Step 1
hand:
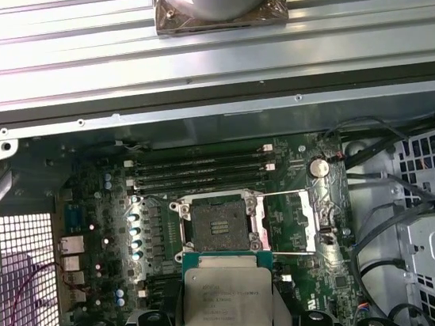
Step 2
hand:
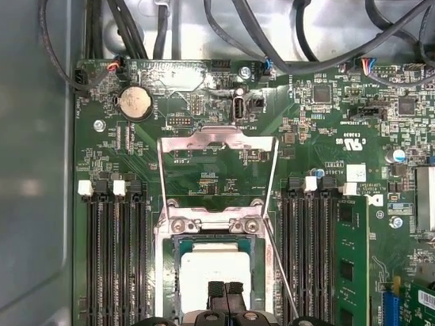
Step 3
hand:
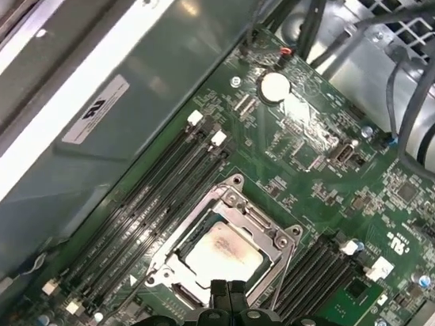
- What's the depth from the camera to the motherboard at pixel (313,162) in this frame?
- About 22.7 centimetres
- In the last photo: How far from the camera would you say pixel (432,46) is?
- About 22.2 centimetres
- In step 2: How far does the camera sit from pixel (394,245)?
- About 20.8 centimetres
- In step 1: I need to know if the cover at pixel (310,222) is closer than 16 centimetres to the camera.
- No
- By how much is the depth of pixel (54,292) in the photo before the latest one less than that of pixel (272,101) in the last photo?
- 4.8 centimetres
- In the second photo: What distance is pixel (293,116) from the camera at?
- About 21.0 centimetres
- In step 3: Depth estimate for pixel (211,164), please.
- About 21.9 centimetres
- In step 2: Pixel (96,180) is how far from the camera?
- About 18.3 centimetres
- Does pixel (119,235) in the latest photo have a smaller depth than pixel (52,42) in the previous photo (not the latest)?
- No
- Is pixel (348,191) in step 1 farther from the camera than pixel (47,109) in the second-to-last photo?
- Yes
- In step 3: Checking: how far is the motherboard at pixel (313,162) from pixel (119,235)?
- About 14.7 centimetres
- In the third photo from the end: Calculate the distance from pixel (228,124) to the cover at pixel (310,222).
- About 14.8 centimetres
